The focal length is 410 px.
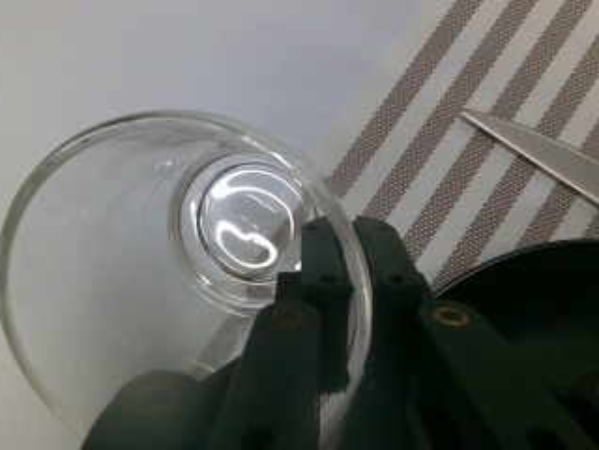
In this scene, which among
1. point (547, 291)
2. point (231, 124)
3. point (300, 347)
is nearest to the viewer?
point (300, 347)

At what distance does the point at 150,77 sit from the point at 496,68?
17.6cm

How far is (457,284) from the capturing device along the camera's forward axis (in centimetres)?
16.3

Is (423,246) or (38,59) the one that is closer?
(423,246)

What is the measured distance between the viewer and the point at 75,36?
21.7cm

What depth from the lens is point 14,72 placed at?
0.217 metres

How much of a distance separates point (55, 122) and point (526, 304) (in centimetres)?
24.4

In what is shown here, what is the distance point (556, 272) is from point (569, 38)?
0.121 meters

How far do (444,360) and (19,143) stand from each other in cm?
23.4

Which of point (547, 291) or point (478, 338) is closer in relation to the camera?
point (478, 338)

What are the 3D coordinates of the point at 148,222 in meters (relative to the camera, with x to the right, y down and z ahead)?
(-0.067, -0.001, 0.182)

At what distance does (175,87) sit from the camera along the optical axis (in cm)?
21.0

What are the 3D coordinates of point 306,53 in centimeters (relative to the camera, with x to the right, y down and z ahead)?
(0.4, -8.7, 20.7)

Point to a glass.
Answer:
(173, 272)

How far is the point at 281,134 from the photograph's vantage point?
0.667ft

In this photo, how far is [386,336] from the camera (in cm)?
8.2

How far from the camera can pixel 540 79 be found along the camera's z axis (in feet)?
0.648

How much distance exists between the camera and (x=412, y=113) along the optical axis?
20.0 centimetres
